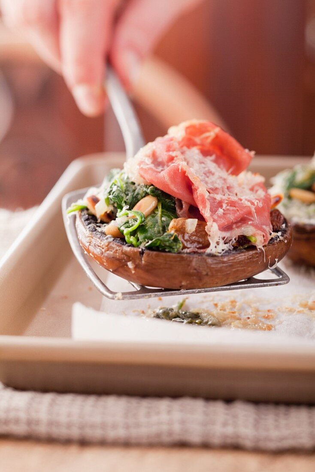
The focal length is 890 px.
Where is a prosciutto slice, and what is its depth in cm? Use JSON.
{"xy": [207, 182], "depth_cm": 35.1}
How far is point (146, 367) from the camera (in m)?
0.30
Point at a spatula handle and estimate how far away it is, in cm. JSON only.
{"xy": [124, 113], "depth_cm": 45.8}
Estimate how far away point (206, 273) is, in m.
0.33
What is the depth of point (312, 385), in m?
0.30
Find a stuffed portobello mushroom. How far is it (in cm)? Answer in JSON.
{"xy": [183, 215], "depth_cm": 34.5}
